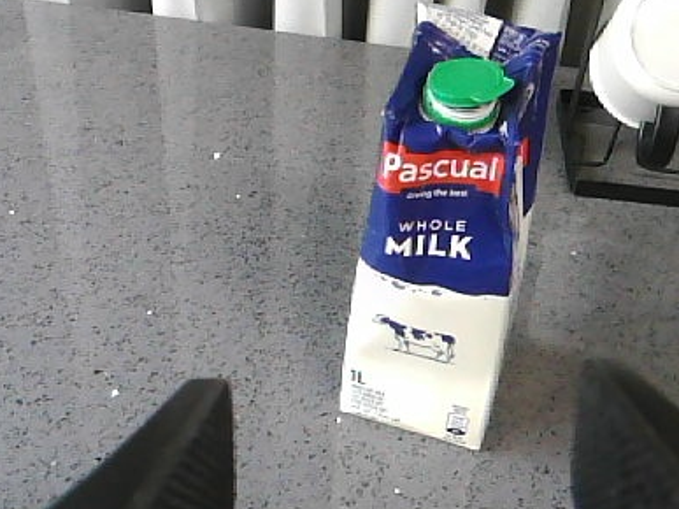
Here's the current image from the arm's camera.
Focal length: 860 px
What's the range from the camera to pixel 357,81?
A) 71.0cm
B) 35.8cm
A
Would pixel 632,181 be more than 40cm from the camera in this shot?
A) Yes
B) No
A
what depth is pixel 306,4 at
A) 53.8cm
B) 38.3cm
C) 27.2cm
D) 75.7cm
D
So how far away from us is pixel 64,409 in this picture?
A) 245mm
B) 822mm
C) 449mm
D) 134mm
C
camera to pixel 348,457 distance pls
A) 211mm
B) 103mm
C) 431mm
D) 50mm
C
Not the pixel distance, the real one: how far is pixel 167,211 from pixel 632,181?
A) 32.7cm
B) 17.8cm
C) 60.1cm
A
